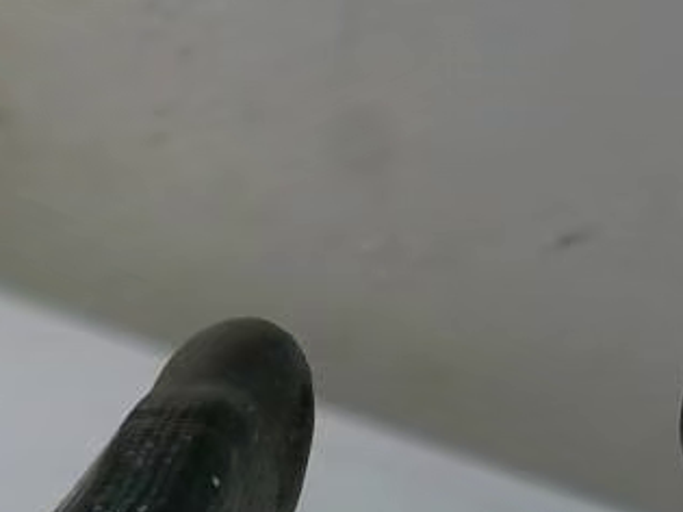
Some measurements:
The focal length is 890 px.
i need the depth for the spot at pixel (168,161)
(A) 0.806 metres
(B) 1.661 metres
(A) 0.806 metres
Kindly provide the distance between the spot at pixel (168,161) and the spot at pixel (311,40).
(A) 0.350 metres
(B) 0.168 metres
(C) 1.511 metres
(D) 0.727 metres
(B) 0.168 metres
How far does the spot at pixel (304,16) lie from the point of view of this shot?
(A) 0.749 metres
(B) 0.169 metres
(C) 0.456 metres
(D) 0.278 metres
(A) 0.749 metres
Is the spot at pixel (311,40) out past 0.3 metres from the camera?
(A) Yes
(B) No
(A) Yes
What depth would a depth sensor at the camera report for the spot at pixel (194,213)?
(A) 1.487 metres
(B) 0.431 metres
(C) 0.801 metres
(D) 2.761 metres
(C) 0.801 metres
